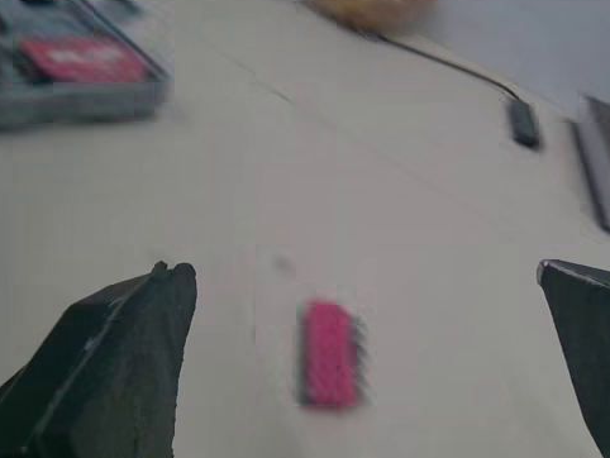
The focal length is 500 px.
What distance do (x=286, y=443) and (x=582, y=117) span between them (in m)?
0.508

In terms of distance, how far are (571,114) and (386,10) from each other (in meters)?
0.252

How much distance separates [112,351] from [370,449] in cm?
11.5

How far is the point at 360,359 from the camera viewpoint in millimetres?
184

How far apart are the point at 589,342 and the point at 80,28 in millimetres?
351

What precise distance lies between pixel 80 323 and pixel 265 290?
0.133 metres

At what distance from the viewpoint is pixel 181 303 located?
0.098 m

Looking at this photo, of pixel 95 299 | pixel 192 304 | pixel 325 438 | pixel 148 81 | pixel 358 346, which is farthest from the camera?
pixel 148 81

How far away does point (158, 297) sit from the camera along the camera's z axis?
85 millimetres

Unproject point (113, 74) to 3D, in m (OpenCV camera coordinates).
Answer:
(-0.106, -0.086, 0.284)

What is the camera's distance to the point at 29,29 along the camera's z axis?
0.309 meters

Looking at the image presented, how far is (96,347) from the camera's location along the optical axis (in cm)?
6.6

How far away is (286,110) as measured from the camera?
1.130 ft

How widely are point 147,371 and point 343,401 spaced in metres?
0.106

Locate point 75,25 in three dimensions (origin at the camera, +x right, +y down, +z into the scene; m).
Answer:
(-0.150, -0.133, 0.335)

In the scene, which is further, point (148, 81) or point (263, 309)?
point (148, 81)

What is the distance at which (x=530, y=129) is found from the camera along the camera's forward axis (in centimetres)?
45.5

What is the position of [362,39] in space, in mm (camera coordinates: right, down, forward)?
(64, -209, 546)

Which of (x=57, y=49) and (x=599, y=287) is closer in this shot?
(x=599, y=287)

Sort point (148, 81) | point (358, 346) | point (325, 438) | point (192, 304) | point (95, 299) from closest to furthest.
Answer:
point (95, 299)
point (192, 304)
point (325, 438)
point (358, 346)
point (148, 81)

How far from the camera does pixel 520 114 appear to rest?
1.592ft

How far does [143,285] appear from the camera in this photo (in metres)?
0.083

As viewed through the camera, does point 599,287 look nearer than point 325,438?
Yes
